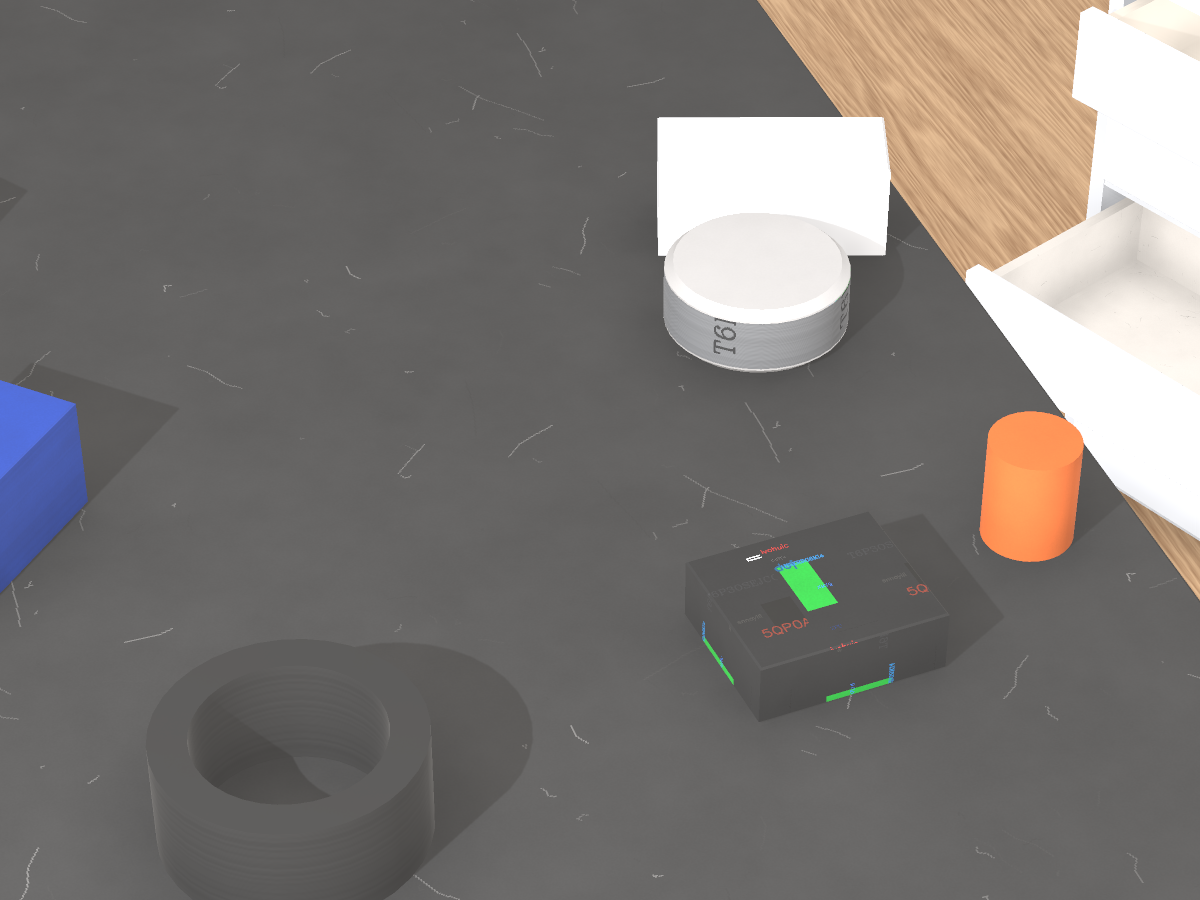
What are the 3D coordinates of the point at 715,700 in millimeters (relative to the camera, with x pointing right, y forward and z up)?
(46, 1332, -100)

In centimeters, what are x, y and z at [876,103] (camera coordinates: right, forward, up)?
(24.1, 289.7, 30.2)

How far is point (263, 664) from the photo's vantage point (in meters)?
1.278

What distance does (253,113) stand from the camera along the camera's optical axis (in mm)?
1674

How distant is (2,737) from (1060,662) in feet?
1.396

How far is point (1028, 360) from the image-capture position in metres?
2.261

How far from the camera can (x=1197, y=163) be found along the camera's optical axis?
219.1 centimetres

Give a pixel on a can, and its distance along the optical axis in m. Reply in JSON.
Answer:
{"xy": [756, 292], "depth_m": 1.492}

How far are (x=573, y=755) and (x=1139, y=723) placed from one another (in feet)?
0.739

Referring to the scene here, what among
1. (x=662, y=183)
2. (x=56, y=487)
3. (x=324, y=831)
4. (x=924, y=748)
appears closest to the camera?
(x=324, y=831)

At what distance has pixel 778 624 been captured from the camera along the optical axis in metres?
1.325

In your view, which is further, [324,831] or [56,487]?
[56,487]

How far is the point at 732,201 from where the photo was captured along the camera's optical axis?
1.555m

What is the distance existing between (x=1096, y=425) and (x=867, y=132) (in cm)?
70.9

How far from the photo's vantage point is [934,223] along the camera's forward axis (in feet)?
9.029

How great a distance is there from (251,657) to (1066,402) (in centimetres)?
107.3

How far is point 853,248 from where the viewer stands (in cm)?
157.1

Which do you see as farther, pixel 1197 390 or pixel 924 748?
pixel 1197 390
